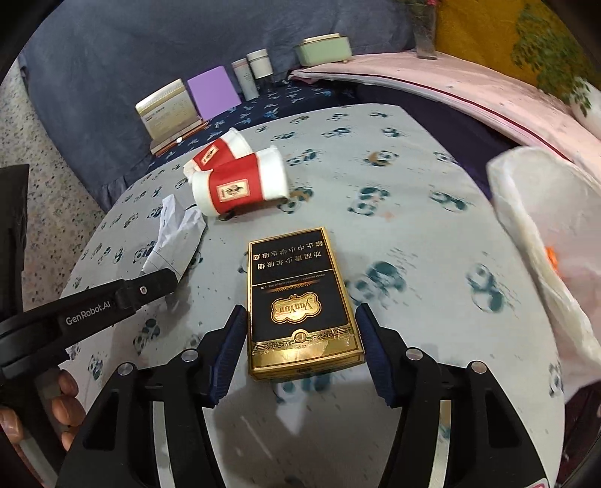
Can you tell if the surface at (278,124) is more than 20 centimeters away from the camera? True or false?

True

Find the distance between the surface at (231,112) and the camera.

About 70.1 centimeters

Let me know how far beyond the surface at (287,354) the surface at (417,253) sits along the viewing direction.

About 3.6 centimeters

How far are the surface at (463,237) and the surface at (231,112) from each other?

About 83.9 centimeters

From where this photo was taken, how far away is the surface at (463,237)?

About 13.2 centimeters

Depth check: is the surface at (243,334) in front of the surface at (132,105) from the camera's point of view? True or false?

True

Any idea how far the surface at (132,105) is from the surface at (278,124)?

About 73.3 centimeters

